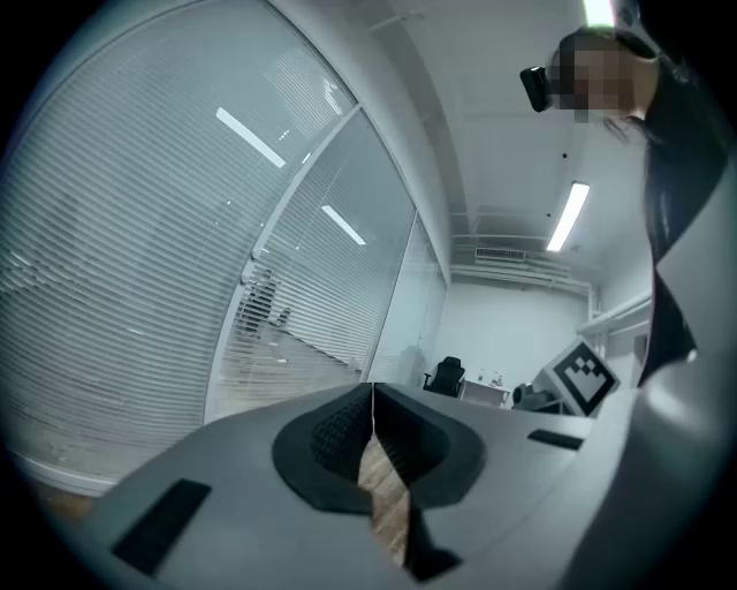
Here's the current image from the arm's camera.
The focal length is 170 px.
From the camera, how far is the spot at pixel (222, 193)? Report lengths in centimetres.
Roughly 48.8cm.
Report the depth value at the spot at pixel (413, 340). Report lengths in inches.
90.8in or so.
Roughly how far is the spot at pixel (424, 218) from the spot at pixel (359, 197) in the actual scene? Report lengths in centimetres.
My estimate is 133.0cm.
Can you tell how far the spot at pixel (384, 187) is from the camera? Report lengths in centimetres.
It's roughly 138.7cm from the lens.
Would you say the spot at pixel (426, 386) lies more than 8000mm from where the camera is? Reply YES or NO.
NO
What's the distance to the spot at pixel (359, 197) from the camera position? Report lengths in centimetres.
115.2cm, roughly.
